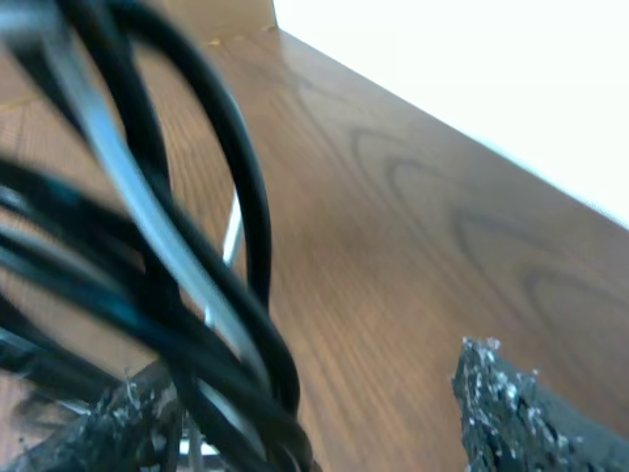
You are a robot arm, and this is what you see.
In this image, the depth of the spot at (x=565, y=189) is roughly 41 cm.
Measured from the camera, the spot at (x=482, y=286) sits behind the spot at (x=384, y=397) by 6 cm.
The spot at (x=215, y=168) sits 53 cm from the camera.
